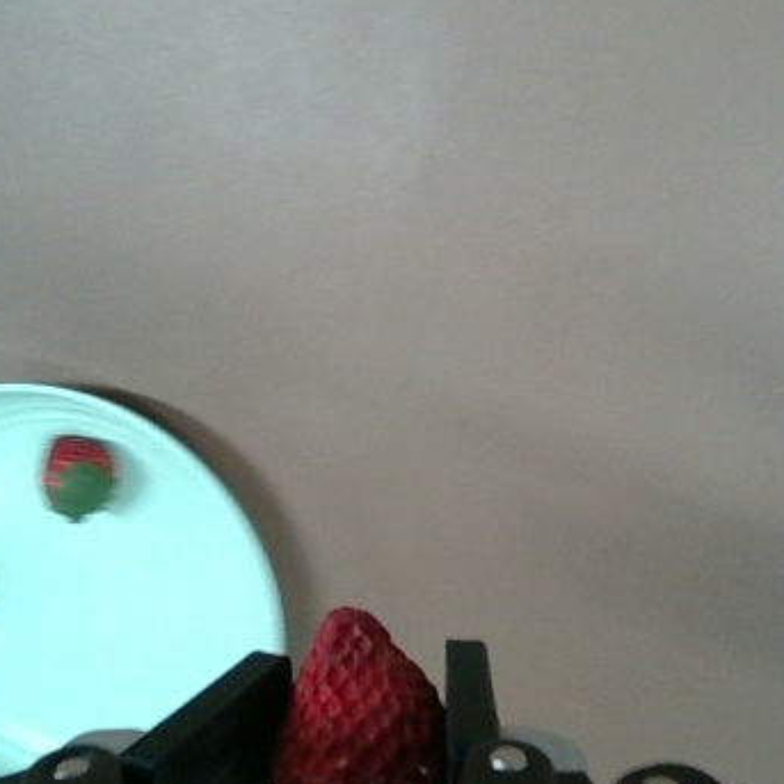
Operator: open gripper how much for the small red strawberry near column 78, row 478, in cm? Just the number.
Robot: 2.7
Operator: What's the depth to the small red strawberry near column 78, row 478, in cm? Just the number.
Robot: 34.3
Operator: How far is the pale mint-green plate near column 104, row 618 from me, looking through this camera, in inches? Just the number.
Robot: 15.1
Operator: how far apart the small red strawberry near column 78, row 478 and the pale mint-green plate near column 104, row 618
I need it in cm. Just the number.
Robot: 7.7
